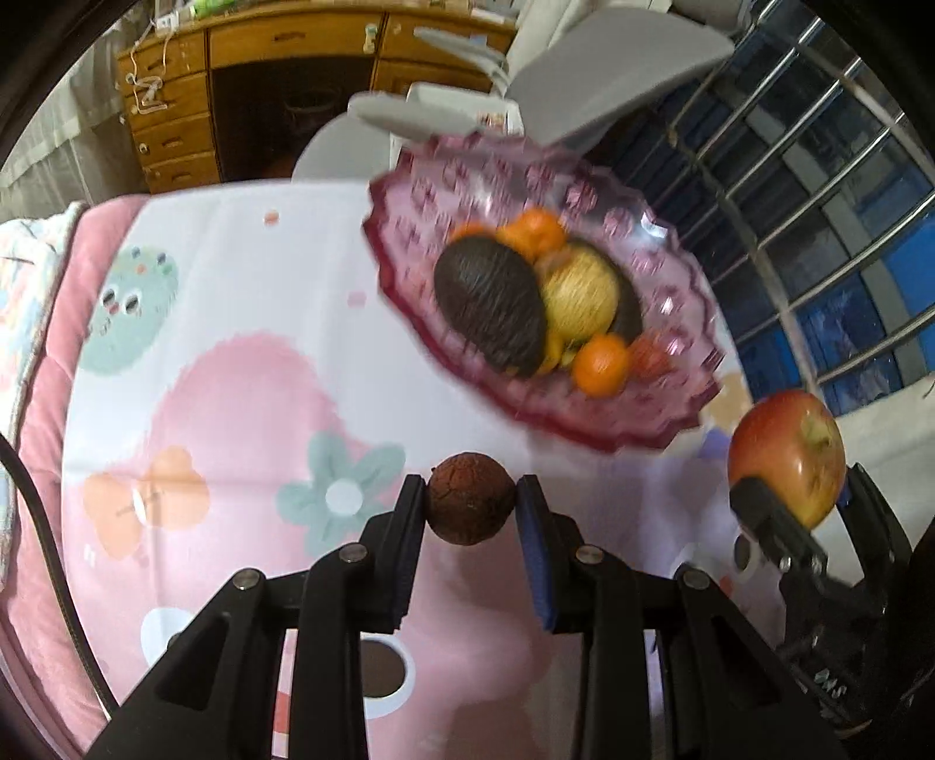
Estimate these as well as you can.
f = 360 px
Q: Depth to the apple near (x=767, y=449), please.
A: 9.7 cm.
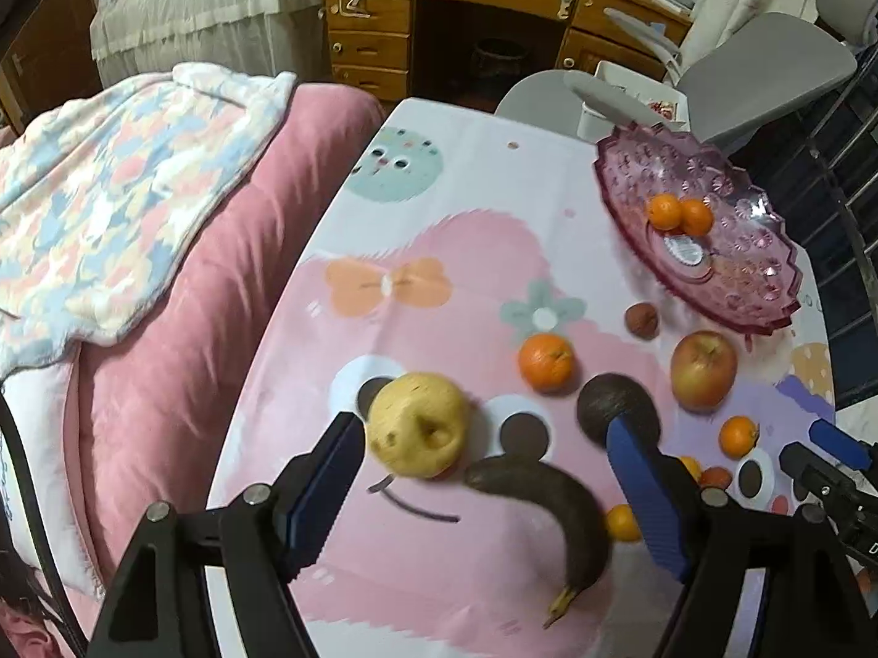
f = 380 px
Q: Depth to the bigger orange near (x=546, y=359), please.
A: 27.2 cm.
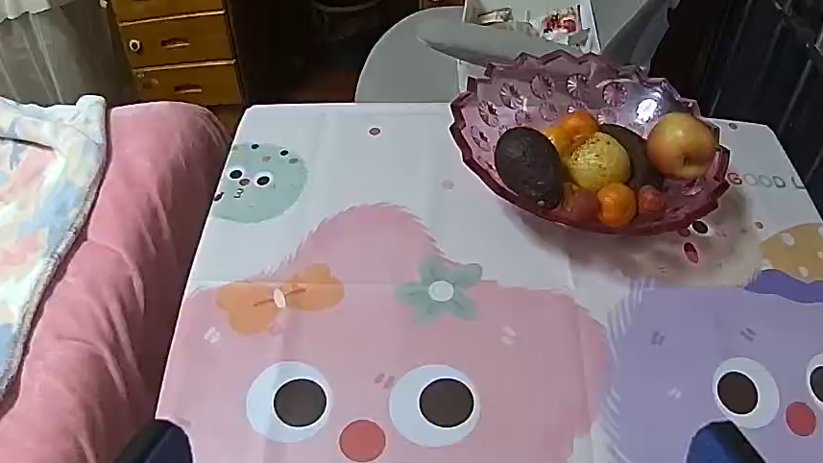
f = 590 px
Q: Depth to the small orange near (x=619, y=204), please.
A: 49.2 cm.
